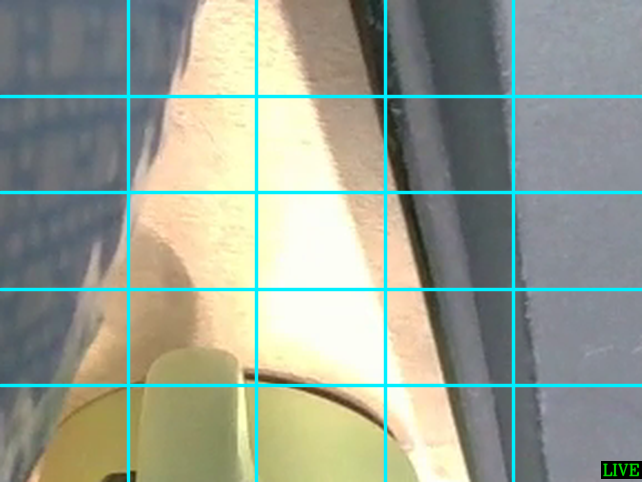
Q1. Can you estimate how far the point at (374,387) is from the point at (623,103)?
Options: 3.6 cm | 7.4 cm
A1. 7.4 cm

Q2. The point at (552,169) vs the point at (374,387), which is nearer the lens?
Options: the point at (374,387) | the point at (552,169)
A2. the point at (552,169)

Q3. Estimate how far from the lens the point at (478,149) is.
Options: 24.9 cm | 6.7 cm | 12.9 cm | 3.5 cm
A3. 12.9 cm

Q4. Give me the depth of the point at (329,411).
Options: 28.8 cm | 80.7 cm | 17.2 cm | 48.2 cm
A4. 17.2 cm

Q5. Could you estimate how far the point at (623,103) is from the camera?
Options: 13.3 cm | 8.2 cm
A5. 13.3 cm

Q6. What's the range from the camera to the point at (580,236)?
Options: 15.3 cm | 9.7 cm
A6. 15.3 cm

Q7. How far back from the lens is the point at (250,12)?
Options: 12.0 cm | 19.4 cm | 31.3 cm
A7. 12.0 cm

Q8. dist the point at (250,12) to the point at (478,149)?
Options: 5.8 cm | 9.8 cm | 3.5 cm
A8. 3.5 cm

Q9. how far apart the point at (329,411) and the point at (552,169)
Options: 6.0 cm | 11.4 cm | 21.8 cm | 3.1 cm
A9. 6.0 cm

